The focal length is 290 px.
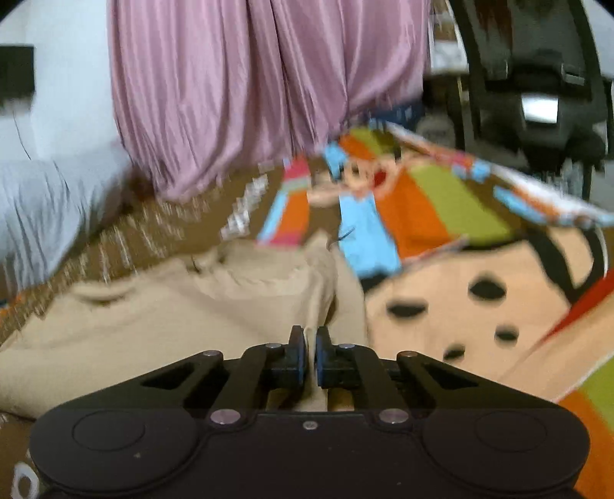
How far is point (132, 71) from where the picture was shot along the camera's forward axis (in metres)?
0.969

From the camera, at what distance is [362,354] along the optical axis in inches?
3.71

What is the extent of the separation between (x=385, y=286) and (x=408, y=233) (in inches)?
4.50

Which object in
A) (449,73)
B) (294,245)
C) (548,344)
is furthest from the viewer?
(449,73)

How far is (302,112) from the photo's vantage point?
1.229 metres

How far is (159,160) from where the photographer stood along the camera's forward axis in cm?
124.6

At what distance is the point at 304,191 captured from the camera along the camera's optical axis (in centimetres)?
70.7

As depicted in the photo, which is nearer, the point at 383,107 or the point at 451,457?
the point at 451,457

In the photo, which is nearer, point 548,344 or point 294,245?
point 548,344

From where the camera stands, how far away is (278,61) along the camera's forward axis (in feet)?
3.428

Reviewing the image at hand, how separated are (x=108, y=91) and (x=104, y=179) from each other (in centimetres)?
76.1

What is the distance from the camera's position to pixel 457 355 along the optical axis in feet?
0.490

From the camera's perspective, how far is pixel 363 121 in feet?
3.947

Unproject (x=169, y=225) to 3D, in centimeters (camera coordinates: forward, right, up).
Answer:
(73.5, -39.9, 11.0)

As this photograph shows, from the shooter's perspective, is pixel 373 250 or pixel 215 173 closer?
pixel 373 250

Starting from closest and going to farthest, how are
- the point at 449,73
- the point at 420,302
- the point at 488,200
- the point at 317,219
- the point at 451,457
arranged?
the point at 451,457, the point at 420,302, the point at 488,200, the point at 317,219, the point at 449,73

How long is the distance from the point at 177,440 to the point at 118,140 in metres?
1.741

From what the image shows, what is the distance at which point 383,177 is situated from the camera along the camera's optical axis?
581mm

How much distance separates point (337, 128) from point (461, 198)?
100.4 cm

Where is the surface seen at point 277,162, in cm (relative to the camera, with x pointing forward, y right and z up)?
(109.3, -13.4, 40.4)

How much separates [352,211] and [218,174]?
74.9cm

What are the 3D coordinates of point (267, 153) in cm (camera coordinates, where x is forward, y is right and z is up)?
(126.4, -20.4, 51.8)

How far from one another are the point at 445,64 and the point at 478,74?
75.9 centimetres
